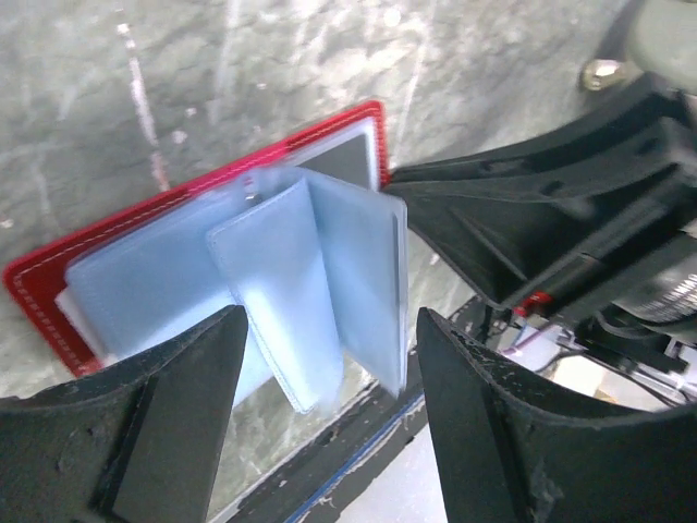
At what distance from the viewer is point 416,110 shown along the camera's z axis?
0.22m

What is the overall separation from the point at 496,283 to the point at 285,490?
185mm

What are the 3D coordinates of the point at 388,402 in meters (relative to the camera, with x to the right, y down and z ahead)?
(0.031, 0.107, 0.329)

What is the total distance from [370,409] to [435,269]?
0.368 feet

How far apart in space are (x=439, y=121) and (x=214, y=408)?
0.20 meters

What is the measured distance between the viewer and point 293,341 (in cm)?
18.1

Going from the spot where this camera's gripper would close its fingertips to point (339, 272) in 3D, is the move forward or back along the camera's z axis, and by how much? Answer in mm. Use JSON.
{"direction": "forward", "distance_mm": 26}

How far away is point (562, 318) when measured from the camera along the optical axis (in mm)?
189

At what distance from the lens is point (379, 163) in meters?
0.21

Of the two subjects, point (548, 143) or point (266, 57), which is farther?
point (548, 143)

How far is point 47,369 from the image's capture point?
0.442 ft

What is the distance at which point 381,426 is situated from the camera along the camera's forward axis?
13.18 inches

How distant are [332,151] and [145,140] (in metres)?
0.08

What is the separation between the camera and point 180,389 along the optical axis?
93 mm

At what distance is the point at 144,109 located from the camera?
0.13 meters

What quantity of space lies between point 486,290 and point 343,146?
95mm

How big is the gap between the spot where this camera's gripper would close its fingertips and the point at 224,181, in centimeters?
6.7

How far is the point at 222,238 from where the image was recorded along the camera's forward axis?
144 mm

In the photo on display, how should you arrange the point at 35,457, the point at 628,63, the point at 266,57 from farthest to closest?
the point at 628,63 → the point at 266,57 → the point at 35,457

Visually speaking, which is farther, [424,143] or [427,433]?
[427,433]

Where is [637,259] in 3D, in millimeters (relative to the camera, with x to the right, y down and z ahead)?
(109, -2, 158)

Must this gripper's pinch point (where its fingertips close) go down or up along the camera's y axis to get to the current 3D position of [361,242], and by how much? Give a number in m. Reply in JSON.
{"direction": "up", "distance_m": 0.026}

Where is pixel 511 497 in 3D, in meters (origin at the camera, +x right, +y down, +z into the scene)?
(0.026, 0.037, 0.067)

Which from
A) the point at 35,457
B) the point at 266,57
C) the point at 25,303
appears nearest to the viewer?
the point at 35,457

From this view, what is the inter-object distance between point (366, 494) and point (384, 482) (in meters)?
0.03

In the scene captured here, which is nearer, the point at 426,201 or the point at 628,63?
the point at 426,201

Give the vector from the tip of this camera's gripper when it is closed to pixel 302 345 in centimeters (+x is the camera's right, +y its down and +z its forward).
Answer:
(-2.1, 1.7, 3.6)
